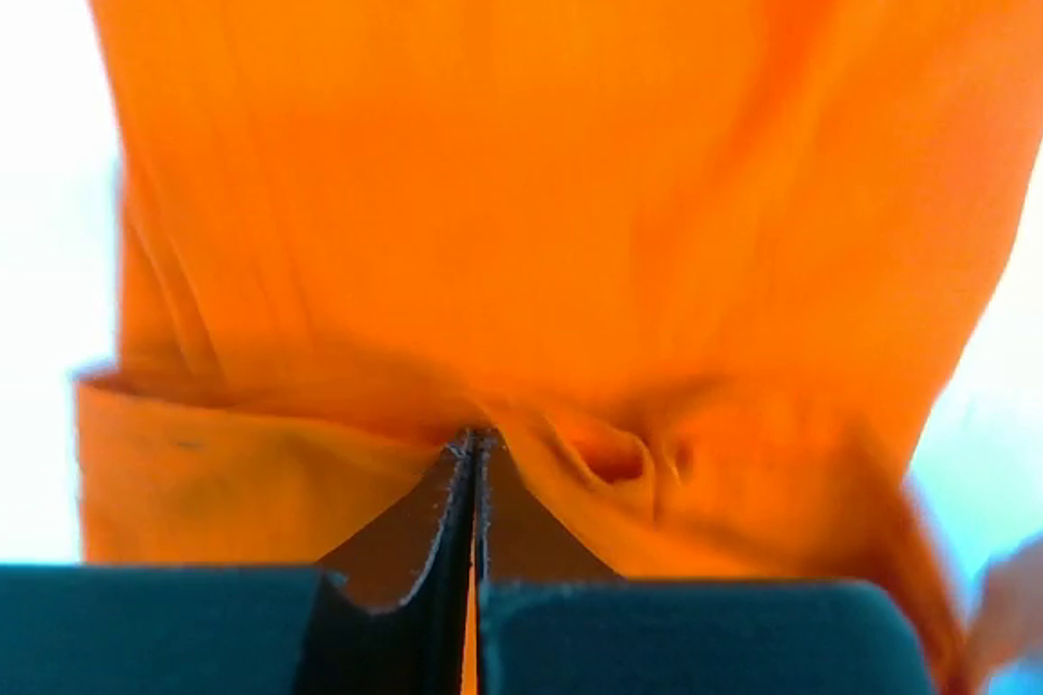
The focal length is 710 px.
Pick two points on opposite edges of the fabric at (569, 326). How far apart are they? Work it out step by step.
True span ~ 19.3 cm
Edge pixels: (121, 326), (971, 326)
Span in the image = 971 - 121 = 850 px
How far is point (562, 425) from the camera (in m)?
0.155
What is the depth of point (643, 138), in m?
0.142
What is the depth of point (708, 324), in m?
0.155
